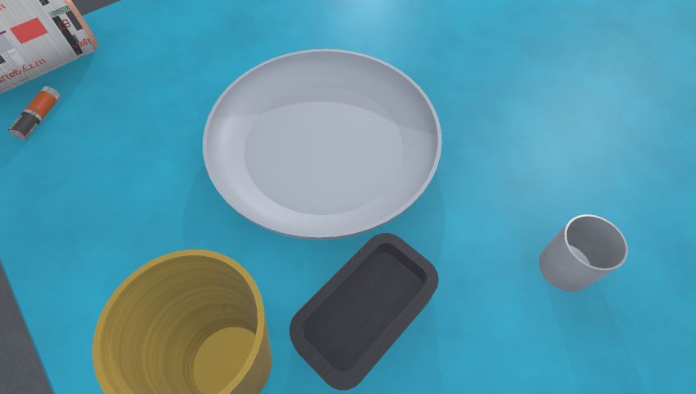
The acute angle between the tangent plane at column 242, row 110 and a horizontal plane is 25 deg.
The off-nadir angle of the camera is 31 deg.
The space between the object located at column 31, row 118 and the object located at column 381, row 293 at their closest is 27.8 cm.
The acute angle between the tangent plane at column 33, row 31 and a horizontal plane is 59 deg.
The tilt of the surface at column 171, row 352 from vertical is 7 deg.
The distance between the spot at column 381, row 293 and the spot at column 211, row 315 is 10.9 cm.
